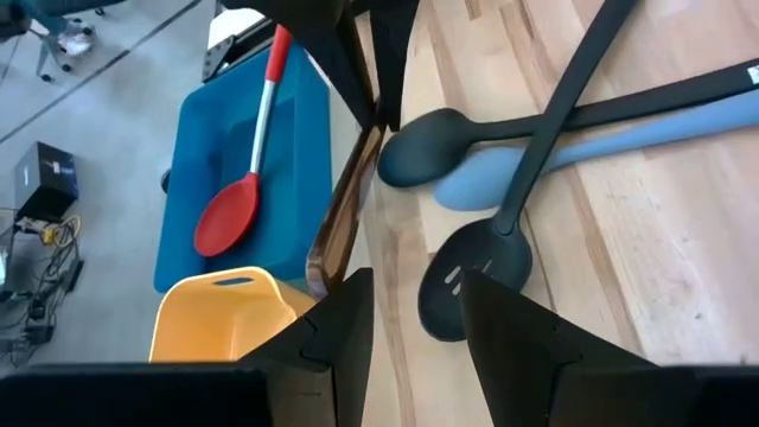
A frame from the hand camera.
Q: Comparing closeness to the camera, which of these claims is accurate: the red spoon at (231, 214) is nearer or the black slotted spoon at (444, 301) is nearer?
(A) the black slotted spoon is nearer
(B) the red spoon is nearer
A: A
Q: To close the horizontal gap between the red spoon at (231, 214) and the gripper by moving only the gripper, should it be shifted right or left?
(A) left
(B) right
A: A
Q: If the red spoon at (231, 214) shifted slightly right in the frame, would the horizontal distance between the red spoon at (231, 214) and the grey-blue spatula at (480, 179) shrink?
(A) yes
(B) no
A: A
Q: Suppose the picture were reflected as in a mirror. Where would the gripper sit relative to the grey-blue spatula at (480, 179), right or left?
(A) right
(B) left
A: A
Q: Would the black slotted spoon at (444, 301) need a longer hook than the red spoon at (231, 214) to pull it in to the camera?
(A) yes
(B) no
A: B
